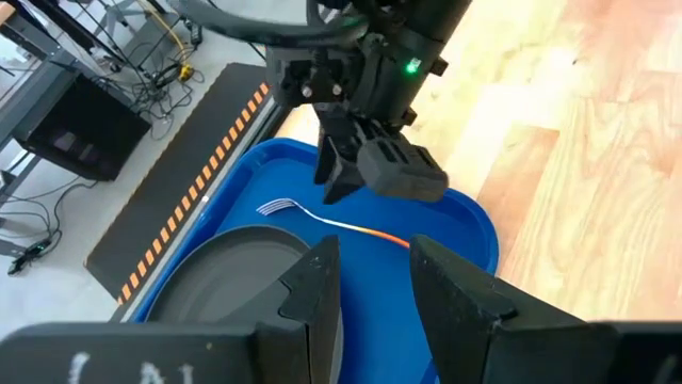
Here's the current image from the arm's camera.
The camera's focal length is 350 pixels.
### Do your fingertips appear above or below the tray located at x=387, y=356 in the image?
above

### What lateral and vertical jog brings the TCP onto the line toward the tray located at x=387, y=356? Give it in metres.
0.030m to the right, then 0.194m down

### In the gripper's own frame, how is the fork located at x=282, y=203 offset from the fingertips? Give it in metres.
0.091m to the left, then 0.108m down, then 0.326m forward

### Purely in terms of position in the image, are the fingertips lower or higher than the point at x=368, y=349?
higher

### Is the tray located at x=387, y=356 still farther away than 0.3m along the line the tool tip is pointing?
no

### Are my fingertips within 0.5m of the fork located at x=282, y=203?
yes

